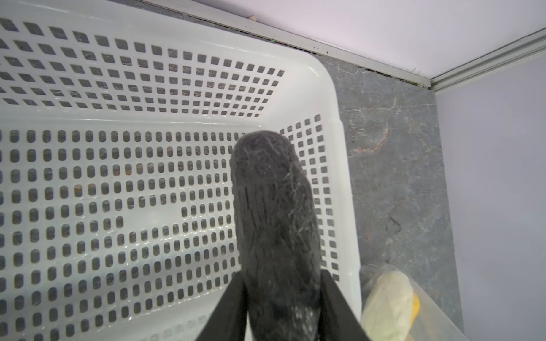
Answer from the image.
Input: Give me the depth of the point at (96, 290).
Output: About 18.5 centimetres.
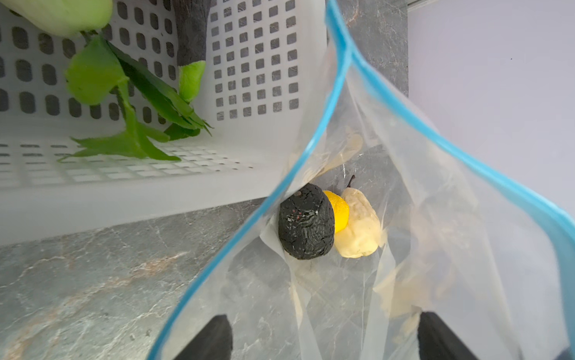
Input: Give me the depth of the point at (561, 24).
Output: About 41.1 centimetres.
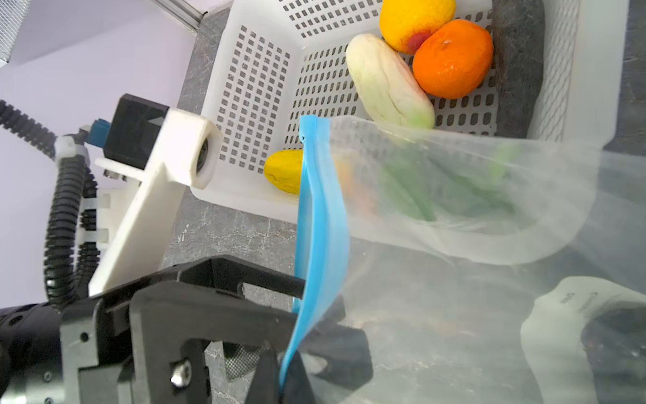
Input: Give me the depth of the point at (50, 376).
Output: About 11.8 centimetres.
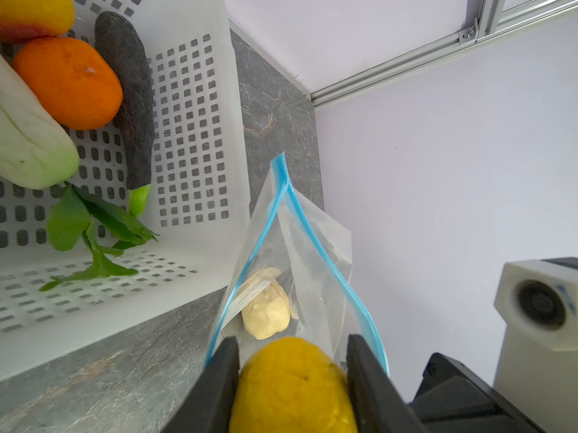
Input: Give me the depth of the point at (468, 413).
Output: About 11.8 centimetres.
